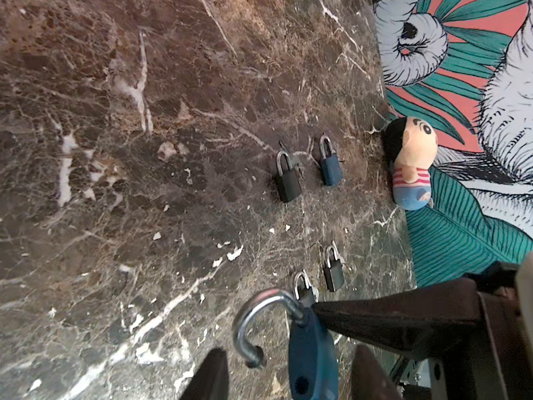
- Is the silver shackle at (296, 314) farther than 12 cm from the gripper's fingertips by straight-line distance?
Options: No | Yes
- No
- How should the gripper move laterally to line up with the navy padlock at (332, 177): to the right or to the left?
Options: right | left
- right
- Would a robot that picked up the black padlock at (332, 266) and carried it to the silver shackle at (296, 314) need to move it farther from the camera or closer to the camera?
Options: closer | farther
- closer
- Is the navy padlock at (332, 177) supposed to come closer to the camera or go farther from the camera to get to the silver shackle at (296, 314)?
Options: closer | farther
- closer
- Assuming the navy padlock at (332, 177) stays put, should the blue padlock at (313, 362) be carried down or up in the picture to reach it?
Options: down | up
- up
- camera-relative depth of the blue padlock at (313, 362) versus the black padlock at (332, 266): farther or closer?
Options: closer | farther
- closer
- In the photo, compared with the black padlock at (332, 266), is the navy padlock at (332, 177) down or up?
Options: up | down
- up
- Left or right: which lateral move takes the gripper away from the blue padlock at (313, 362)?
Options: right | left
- left
